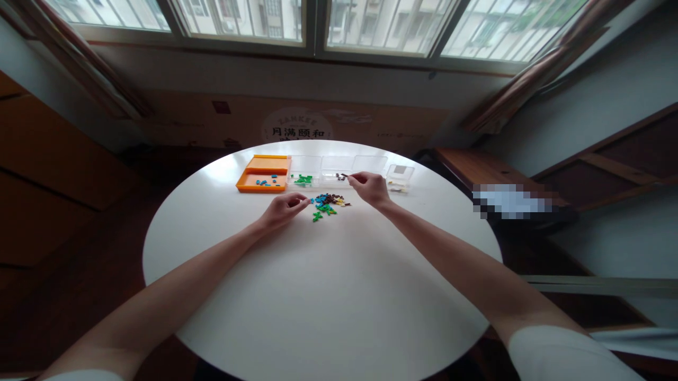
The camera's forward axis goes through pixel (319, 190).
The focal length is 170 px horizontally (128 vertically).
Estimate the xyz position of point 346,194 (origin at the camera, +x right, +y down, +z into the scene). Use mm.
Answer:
(73, 14, 446)

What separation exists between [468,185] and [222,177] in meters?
1.215

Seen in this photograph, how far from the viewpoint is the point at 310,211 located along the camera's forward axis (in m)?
0.400

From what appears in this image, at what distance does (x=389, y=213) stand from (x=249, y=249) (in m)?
0.270

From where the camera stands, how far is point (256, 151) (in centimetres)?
60.2

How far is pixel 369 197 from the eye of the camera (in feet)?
1.099

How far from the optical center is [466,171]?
104.0cm

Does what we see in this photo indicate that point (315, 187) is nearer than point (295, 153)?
Yes

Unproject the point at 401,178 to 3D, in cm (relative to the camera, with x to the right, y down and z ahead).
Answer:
(24.5, -4.9, 49.7)

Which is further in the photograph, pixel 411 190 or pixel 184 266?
pixel 411 190

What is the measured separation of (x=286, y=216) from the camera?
0.326 metres

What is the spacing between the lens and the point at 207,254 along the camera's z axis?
0.261 m

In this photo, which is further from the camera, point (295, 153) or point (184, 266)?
point (295, 153)

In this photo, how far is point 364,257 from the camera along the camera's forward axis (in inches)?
12.41

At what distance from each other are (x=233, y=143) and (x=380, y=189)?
1409mm

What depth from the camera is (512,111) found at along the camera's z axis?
103.3 centimetres

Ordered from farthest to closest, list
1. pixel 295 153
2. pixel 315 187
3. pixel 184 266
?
pixel 295 153 → pixel 315 187 → pixel 184 266

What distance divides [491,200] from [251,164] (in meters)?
1.167

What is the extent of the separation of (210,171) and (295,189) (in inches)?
10.44

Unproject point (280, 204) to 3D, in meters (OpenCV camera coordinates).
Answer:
(-0.077, 0.038, 0.335)

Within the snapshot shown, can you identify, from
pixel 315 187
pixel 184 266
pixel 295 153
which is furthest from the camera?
pixel 295 153

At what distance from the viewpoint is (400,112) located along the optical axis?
114.1 cm

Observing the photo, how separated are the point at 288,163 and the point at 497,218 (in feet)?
3.649
